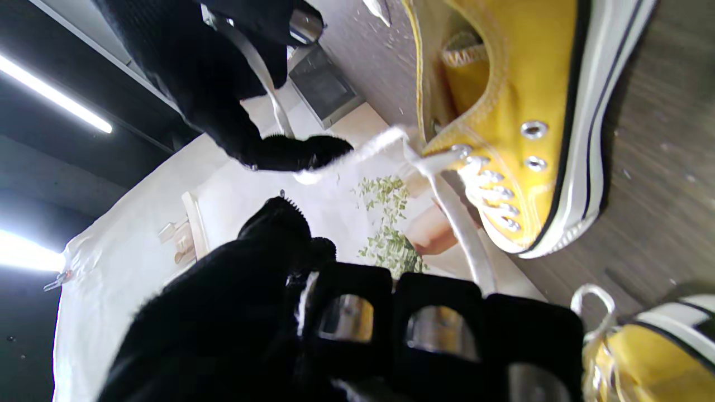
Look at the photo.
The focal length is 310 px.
The surface at (632, 86) — depth (centimeters)?

11.0 cm

Report the depth value at the surface at (187, 65). (Unit: centimeters)

15.7 cm

Taking depth into account, what's the distance between the surface at (632, 86) and the surface at (603, 116) (centimeters)?

2.1 cm

How much distance separates the camera from the surface at (692, 247) (centimeters)?

13.0 cm

depth from camera for the surface at (603, 116)
(Unit: centimeters)

13.0 cm

Taking depth into account, what's the distance between the surface at (70, 338) and the surface at (187, 65) (centimeters)?

102.2 cm

